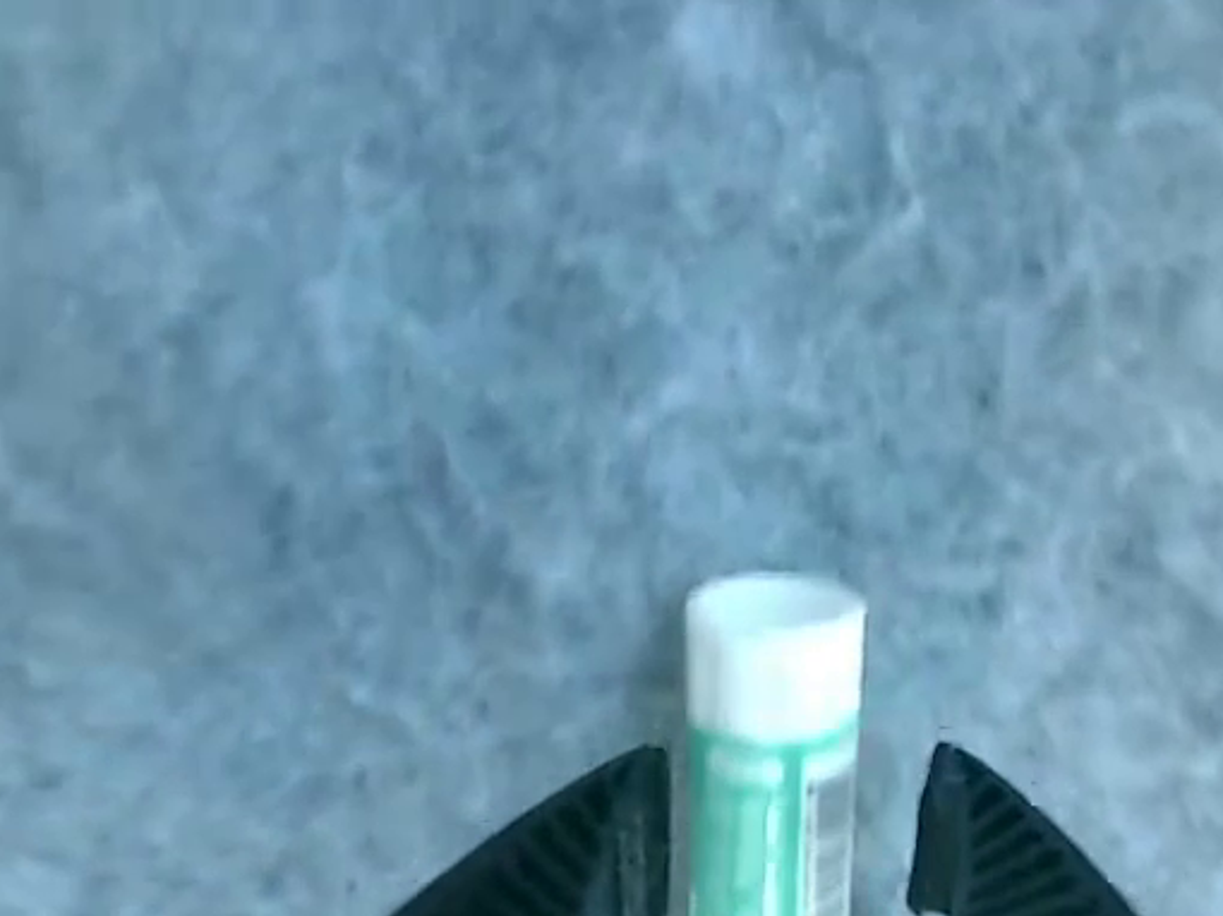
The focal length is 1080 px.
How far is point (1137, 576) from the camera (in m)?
0.13
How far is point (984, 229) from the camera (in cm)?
12.1
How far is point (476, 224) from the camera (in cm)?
12.1
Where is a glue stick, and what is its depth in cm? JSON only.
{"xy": [773, 696], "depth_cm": 11.1}
